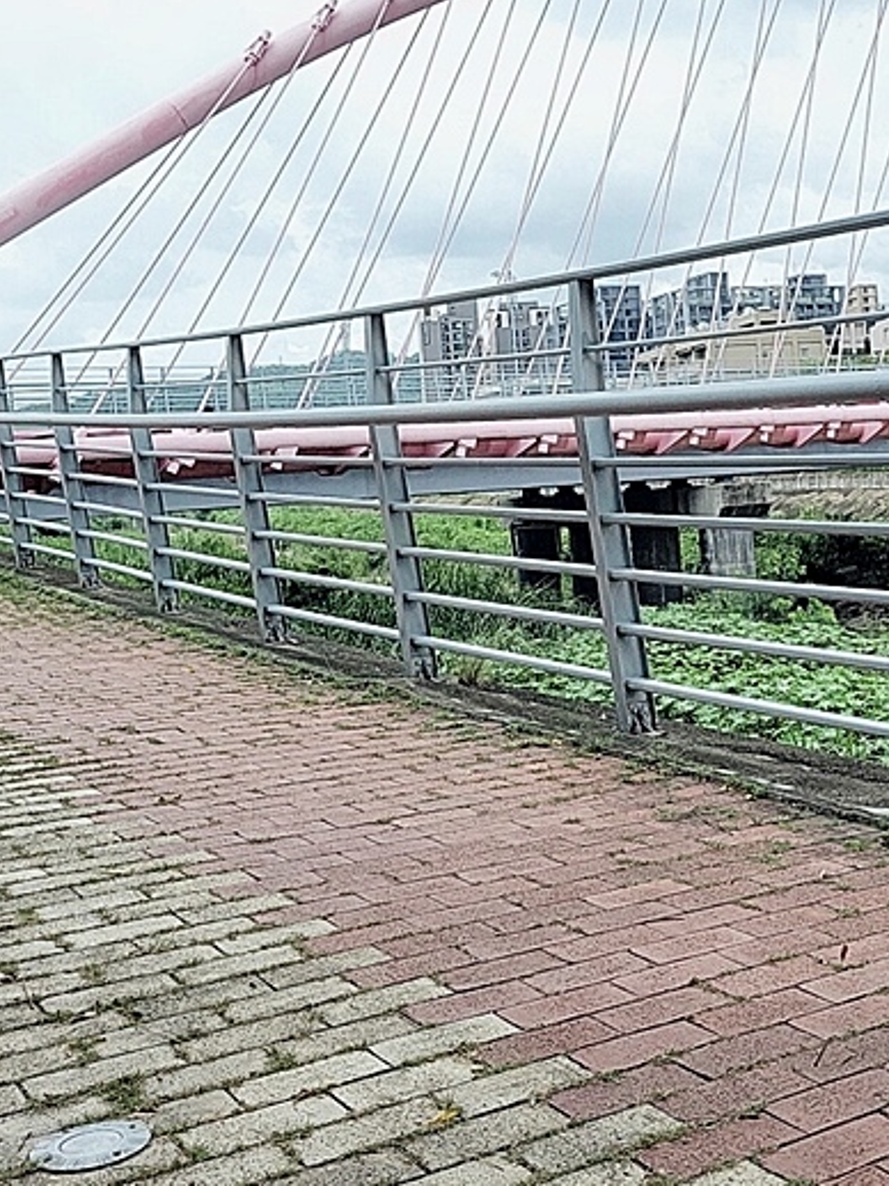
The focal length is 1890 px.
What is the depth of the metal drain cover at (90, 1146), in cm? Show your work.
Edges: (28, 1158), (152, 1134)
Physical size ≈ 18.3 cm
Size in pixels = sqrt((152 - 28)^2 + (1158 - 1134)^2) = 126 px
Depth = focal length * physical size / size in pixels = 1890 * 18.3 / 126 = 274.5 cm
